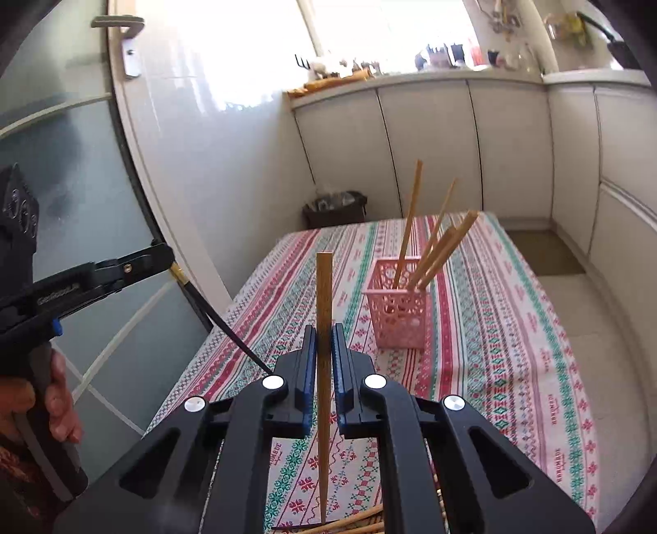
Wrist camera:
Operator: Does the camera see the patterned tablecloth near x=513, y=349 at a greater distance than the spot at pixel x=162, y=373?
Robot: No
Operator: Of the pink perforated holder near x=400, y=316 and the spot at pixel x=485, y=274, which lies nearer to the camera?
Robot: pink perforated holder near x=400, y=316
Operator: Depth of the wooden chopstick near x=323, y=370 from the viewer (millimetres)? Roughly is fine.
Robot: 107
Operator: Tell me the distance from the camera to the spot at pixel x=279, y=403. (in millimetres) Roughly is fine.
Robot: 67
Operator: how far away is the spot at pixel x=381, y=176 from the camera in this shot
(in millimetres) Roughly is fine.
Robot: 1066
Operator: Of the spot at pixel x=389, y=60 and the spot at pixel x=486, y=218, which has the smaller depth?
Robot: spot at pixel x=486, y=218
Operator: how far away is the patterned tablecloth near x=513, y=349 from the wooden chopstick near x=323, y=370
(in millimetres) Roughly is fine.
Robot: 277
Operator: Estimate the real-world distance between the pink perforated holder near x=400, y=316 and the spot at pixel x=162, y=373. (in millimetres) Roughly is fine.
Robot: 383
